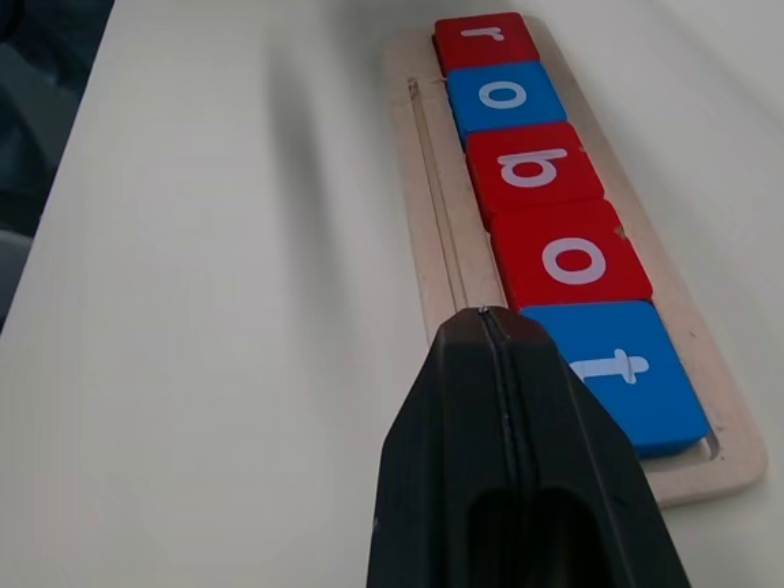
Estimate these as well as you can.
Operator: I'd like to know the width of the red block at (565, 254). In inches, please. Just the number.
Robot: 1.3
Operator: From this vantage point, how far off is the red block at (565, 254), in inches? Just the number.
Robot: 4.9
